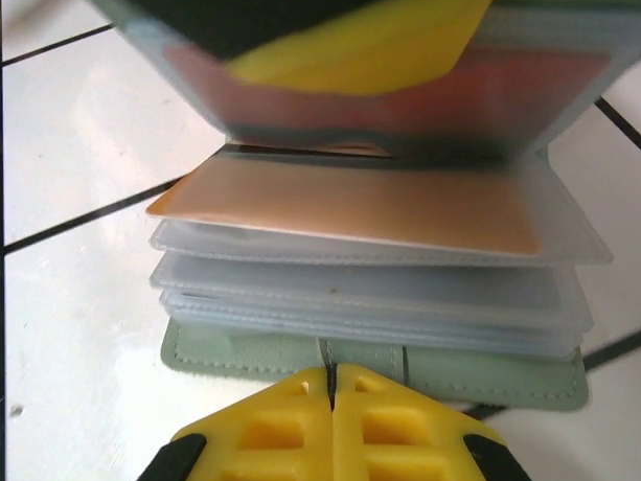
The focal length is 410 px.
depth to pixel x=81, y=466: 10 centimetres
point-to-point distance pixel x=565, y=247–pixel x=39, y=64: 21 centimetres
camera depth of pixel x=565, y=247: 8 centimetres
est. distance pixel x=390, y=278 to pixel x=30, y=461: 10 centimetres
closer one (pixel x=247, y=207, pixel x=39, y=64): pixel x=247, y=207
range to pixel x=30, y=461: 11 centimetres
